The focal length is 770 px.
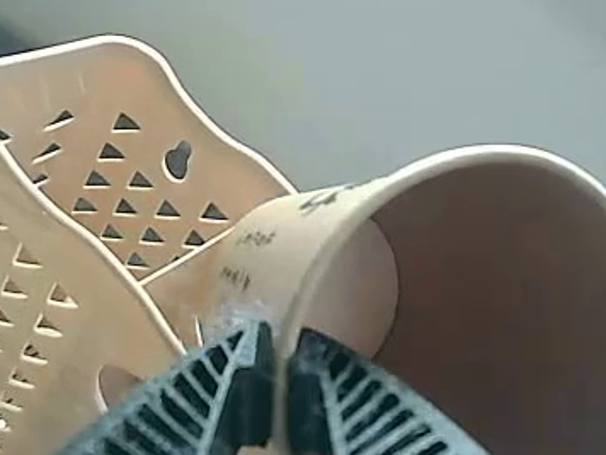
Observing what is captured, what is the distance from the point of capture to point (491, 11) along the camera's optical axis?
1.244 ft

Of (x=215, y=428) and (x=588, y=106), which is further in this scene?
(x=588, y=106)

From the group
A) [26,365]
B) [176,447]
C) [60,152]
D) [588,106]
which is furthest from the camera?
[588,106]

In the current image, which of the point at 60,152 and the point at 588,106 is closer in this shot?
the point at 60,152

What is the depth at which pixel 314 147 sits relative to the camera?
18.09 inches

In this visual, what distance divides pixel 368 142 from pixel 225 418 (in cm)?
34.9

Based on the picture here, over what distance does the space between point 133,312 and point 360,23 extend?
0.817ft

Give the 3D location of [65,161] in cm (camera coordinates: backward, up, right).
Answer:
(-28.7, 2.5, -8.8)

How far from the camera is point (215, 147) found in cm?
26.4

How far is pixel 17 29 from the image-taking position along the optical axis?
0.476 meters

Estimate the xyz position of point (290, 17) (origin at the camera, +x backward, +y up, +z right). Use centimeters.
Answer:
(-41.6, 11.5, -0.7)

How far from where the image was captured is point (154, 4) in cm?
43.7

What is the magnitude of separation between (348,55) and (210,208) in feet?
0.568

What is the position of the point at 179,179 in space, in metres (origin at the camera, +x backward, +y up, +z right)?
(-0.288, 0.018, -0.046)

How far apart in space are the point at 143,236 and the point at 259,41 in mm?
173

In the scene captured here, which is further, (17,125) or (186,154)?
(186,154)

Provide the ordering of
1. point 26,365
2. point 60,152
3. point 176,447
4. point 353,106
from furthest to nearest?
1. point 353,106
2. point 60,152
3. point 26,365
4. point 176,447

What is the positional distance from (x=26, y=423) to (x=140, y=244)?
7.6 cm

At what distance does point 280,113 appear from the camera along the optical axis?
1.487 feet

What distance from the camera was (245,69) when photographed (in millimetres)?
443

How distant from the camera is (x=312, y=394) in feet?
0.373

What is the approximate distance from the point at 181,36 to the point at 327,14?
0.091m

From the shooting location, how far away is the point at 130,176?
0.291 metres
